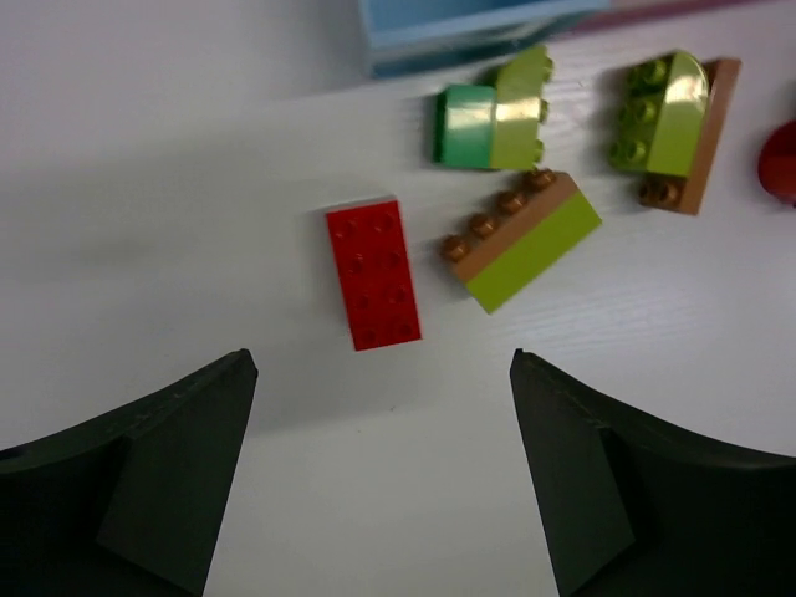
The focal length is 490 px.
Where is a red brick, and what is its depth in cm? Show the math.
Position in the image: (374, 275)
Endpoints: (361, 203), (387, 345)
Size in the image = sqrt((387 - 361)**2 + (345 - 203)**2) = 144 px
Actual size ~ 6.3 cm
Distance from the camera = focal length * actual size / size in the image = 490 * 6.3 / 144 = 21.4 cm
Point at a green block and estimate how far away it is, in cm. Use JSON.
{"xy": [672, 124], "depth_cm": 19.9}
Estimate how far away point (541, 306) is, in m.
0.25
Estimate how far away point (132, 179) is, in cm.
21.8
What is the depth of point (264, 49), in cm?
20.6
